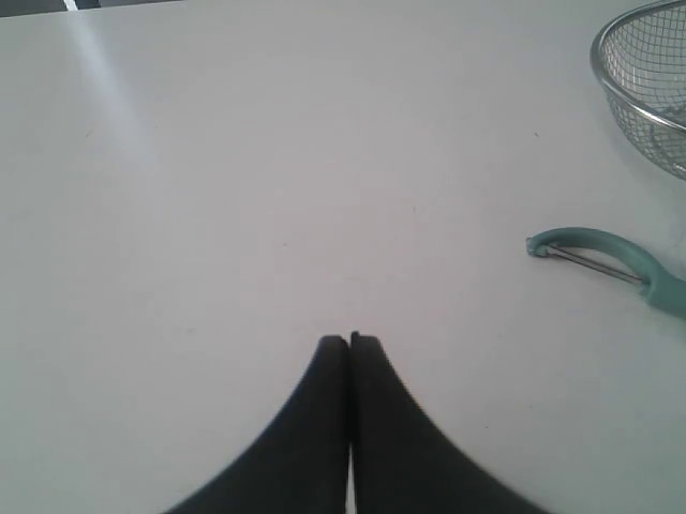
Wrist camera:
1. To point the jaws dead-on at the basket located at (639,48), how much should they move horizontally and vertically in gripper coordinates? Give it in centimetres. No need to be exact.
right: 22 centimetres, then up: 6 centimetres
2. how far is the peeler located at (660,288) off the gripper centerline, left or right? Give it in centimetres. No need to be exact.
right: 17 centimetres
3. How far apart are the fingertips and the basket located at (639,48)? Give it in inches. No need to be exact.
around 15 inches
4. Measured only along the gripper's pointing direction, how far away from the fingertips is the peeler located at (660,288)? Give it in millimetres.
around 152 millimetres
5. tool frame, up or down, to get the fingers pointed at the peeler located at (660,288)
down
